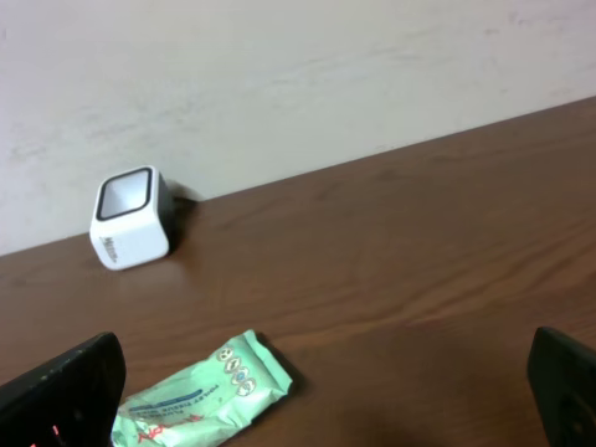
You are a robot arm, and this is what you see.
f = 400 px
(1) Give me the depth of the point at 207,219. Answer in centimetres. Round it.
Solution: 57 centimetres, roughly.
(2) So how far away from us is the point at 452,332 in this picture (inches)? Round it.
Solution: Depth: 11 inches.
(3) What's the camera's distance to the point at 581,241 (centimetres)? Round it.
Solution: The point at 581,241 sits about 33 centimetres away.
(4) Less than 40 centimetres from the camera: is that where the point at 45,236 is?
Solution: nope
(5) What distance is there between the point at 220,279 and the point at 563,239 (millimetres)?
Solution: The distance is about 332 millimetres.
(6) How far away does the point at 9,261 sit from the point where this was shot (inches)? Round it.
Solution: Looks like 26 inches.
